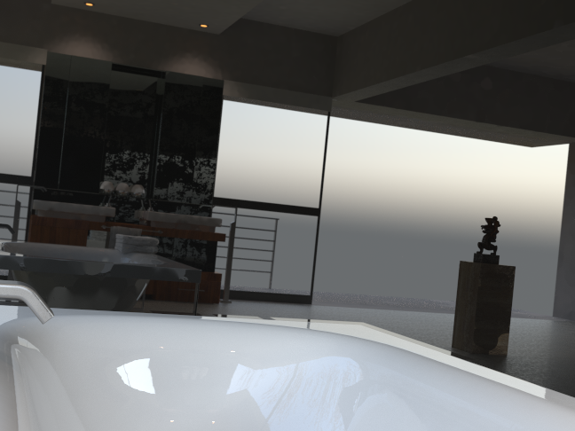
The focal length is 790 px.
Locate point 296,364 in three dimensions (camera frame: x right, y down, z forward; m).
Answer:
(0.03, 0.45, 2.36)

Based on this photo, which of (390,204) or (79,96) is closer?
(79,96)

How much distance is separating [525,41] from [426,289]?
4.88 ft

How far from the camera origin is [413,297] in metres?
4.14

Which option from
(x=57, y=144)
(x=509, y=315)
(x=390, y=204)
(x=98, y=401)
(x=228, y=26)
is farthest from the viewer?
(x=509, y=315)

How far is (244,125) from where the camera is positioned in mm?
3804

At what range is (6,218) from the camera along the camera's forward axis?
3443 millimetres

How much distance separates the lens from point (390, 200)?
4.08 metres

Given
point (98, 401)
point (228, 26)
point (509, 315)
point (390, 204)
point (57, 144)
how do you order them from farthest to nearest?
point (509, 315)
point (390, 204)
point (228, 26)
point (57, 144)
point (98, 401)

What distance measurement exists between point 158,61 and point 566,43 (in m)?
2.32

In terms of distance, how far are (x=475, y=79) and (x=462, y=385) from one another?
2.72m

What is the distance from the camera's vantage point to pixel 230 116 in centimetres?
378

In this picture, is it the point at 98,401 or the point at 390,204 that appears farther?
the point at 390,204

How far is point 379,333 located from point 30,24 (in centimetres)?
209

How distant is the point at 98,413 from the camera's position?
2138 millimetres

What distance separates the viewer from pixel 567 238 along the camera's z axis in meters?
4.47

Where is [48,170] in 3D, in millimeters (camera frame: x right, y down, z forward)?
(-1059, -198, 3498)

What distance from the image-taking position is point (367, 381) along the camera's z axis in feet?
7.17

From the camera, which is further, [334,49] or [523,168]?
[523,168]

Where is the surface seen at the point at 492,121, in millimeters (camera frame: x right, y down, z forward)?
(1114, -514, 4281)

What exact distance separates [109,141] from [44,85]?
1.20 ft

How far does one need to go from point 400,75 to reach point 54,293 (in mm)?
2029

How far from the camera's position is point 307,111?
12.8 feet
